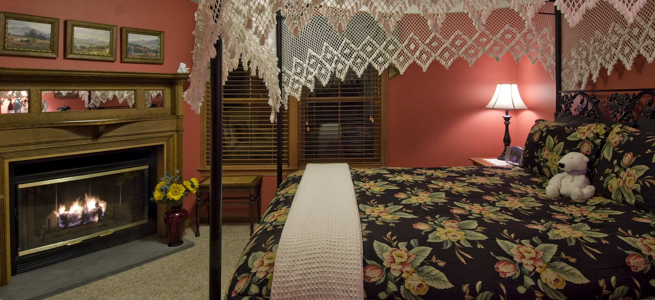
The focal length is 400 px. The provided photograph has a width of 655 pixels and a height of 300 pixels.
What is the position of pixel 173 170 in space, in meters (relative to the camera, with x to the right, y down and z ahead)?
(-1.29, 0.17, 3.37)

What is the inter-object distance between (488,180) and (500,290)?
1.14 m

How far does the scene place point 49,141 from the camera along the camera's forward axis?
262 cm

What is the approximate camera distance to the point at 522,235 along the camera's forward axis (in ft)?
4.22

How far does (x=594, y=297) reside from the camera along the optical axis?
1125 millimetres

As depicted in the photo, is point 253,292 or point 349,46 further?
point 349,46

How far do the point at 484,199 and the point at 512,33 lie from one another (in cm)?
154

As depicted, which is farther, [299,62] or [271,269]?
[299,62]

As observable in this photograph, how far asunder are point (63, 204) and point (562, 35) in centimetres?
373

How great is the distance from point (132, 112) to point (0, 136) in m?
0.84

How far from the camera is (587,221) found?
1437 millimetres

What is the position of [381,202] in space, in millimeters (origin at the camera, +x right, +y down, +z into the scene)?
(228, 223, 1711)

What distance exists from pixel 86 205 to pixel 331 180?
6.76 ft

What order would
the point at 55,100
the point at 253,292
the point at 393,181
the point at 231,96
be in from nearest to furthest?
the point at 253,292
the point at 393,181
the point at 55,100
the point at 231,96

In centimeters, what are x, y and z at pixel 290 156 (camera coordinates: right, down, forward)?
(-37, 6, 397)

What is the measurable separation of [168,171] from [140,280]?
0.95m

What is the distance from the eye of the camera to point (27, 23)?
8.45 feet

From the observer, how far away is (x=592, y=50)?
100 inches

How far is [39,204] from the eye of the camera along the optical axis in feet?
9.00

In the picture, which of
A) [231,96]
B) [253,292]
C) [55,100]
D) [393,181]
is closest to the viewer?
[253,292]

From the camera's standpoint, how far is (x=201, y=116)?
3.80 metres

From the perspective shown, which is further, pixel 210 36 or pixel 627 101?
pixel 627 101

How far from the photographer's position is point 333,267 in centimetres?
114
